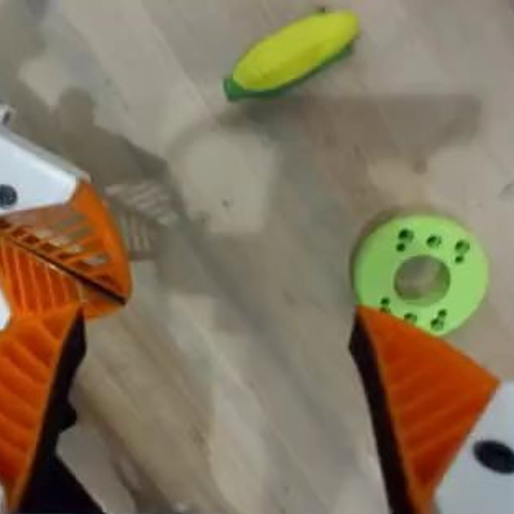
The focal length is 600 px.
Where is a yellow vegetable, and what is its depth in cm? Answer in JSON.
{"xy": [293, 53], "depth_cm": 36.8}
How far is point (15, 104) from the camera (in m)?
0.425
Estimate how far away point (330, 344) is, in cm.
45.6
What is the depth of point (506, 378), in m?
0.450
